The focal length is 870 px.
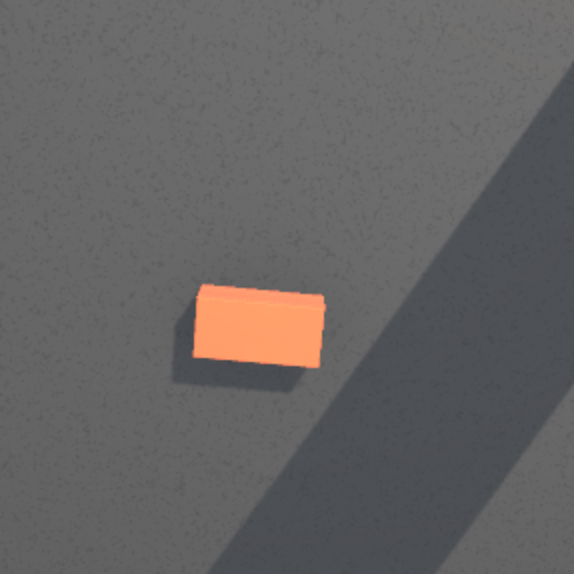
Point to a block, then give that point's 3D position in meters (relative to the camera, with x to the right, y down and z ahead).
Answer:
[259,327], at (-0.010, 0.014, 0.314)

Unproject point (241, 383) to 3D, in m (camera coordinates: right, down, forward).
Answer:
(-0.018, 0.037, 0.338)

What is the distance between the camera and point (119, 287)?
328mm

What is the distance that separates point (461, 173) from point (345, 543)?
15.8cm

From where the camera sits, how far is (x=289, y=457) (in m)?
0.346

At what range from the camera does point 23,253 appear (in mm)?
325

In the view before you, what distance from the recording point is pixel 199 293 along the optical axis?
316mm

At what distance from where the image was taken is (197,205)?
0.319 m

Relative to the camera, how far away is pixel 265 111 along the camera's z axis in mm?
309

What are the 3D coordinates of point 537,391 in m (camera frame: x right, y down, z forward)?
(0.098, 0.041, 0.336)

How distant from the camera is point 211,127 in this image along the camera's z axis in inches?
12.23

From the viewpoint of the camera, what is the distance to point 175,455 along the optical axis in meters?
0.347
